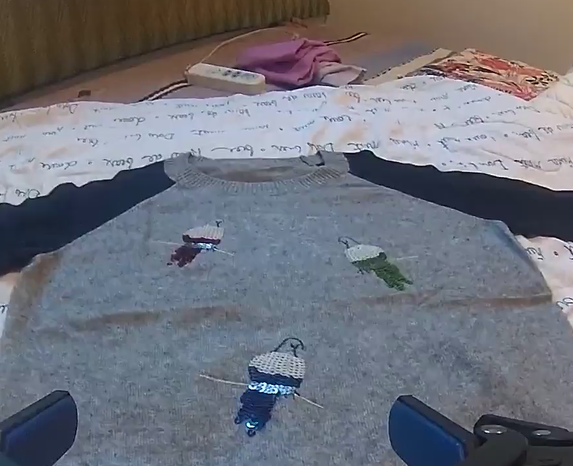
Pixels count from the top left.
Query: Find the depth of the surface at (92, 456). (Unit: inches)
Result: 8.9
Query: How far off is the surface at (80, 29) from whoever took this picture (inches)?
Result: 42.1
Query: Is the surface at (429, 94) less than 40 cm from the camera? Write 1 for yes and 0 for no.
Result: 0
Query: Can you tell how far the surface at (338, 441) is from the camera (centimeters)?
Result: 24.8
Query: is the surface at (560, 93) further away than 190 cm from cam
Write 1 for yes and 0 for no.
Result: 0
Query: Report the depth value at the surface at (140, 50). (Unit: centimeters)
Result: 126.5
